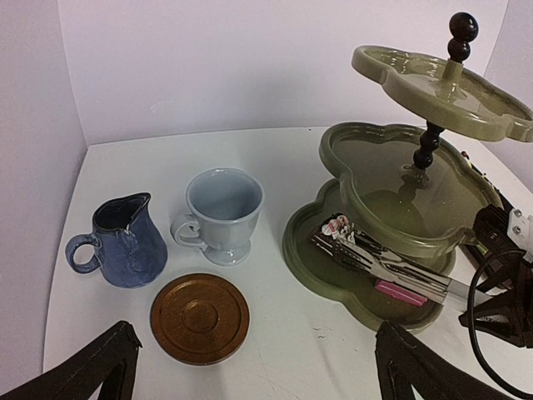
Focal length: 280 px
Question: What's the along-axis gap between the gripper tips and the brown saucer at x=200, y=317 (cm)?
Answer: 14.1 cm

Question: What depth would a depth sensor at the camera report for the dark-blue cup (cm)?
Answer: 27.9 cm

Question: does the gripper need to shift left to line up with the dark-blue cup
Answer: yes

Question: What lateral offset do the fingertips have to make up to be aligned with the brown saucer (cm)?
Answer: 6.4 cm to the left

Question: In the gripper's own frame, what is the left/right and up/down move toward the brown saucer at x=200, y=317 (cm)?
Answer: 6.4 cm to the left, 15.8 cm down

